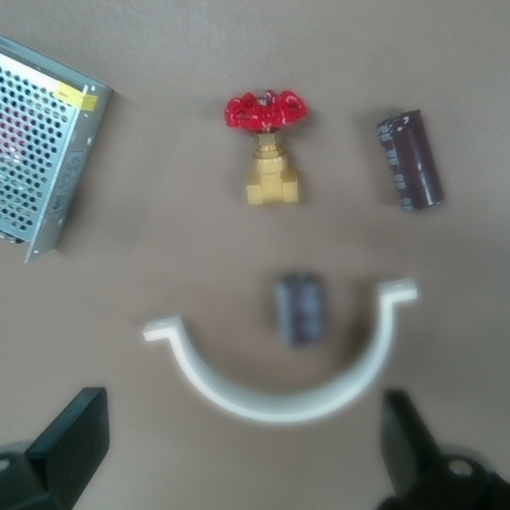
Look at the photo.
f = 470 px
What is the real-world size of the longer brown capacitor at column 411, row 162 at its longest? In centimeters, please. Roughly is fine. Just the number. 6
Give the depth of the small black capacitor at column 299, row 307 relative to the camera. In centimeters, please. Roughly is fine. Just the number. 32
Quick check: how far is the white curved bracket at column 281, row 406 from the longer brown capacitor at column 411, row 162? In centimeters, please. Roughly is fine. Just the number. 21
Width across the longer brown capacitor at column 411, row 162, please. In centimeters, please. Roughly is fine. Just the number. 3
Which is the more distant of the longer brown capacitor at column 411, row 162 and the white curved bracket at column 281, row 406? white curved bracket
